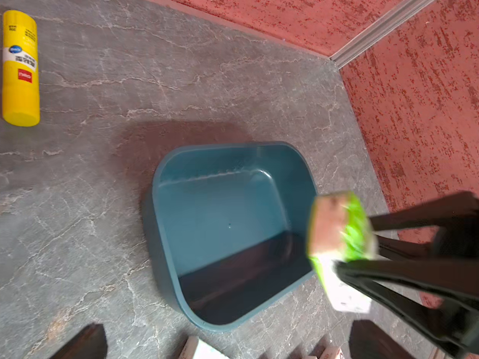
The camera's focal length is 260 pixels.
(1) To tap the yellow tube on the edge nearest to the gripper, which edge should the gripper aim for, left or right as seen by the camera?
Solution: right
(2) In the camera's view, shifting the gripper which way, right or left, would narrow the sideways gap to the yellow tube?
Solution: left
